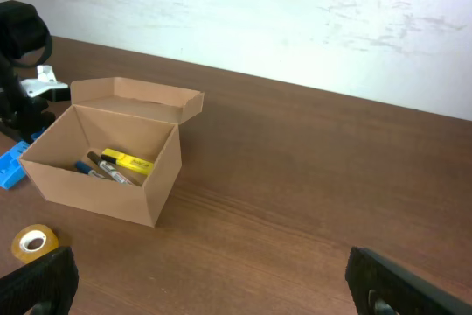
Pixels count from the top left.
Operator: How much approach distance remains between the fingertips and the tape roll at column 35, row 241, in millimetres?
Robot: 251 mm
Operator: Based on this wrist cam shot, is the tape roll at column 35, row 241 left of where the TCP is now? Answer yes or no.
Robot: yes
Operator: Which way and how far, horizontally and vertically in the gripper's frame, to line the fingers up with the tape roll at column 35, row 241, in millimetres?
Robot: left: 266 mm, then down: 216 mm
